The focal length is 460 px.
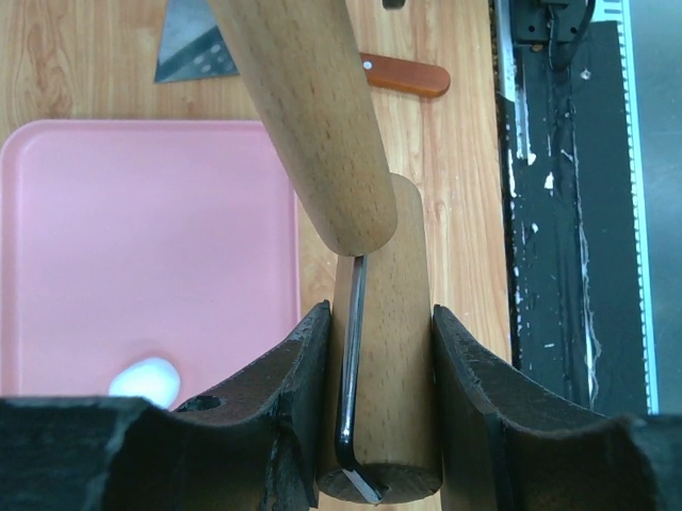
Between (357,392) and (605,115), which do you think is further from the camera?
(605,115)

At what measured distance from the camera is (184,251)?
1.251ft

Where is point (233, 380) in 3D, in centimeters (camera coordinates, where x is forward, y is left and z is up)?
(9.0, 2.0, -2.4)

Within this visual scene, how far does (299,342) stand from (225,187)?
299mm

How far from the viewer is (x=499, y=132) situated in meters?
0.406

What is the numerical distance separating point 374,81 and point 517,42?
13.9 centimetres

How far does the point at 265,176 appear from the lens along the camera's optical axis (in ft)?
1.271

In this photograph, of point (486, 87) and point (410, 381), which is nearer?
point (410, 381)

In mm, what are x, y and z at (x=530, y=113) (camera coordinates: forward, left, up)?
(400, -170, 128)

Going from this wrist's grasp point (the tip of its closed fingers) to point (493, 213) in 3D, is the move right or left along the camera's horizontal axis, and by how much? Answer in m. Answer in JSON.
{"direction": "right", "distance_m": 0.120}

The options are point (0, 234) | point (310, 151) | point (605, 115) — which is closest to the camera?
point (310, 151)

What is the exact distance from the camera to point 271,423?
66 millimetres

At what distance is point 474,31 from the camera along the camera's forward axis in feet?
1.322

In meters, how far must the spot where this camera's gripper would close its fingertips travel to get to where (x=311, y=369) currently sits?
0.054

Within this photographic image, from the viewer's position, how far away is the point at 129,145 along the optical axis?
0.386 metres

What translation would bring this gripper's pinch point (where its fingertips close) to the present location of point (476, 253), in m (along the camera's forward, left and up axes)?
(0.242, -0.104, 0.020)

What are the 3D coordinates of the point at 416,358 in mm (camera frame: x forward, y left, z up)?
(112, -19, -25)

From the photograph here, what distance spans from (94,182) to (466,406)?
14.96 inches

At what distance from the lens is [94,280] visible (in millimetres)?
378

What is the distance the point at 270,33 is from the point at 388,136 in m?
0.321

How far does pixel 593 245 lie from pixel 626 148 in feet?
0.319

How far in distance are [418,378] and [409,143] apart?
31.5 cm

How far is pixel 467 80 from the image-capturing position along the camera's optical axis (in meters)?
0.400

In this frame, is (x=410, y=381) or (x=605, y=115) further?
(x=605, y=115)

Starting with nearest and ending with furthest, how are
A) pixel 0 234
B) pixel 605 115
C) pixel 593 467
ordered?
pixel 593 467, pixel 0 234, pixel 605 115

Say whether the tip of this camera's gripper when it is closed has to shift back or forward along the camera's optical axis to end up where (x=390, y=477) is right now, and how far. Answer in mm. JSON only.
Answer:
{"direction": "back", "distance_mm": 49}

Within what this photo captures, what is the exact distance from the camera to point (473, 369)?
0.298ft
